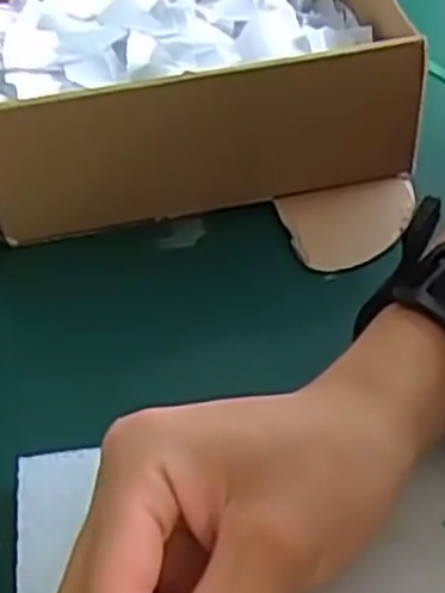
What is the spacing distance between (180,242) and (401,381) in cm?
17.0

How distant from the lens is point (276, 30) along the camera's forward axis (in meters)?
0.44

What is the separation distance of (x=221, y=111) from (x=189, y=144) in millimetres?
21

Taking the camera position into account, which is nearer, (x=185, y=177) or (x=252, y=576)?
(x=252, y=576)

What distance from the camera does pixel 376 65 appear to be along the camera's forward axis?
0.39 meters

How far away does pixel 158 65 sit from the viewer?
0.39 meters

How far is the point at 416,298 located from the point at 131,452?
11.0cm

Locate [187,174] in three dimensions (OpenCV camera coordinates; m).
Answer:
(-0.015, -0.054, 0.404)

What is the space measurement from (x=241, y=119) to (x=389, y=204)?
87mm

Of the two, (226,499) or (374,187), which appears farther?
(374,187)

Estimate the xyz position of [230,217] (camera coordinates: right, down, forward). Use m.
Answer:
(0.004, -0.036, 0.420)

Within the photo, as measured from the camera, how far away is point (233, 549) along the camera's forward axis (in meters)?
0.22

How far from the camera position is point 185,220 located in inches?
16.51

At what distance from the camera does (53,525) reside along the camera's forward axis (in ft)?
0.97

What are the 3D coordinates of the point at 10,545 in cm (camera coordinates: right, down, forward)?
(-7.0, 8.2, 29.9)

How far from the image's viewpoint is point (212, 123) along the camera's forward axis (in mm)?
386

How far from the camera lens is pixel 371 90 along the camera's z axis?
1.289ft

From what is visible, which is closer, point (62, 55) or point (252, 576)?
point (252, 576)

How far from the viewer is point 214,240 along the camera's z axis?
41.3 centimetres

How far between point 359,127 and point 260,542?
23.3 centimetres
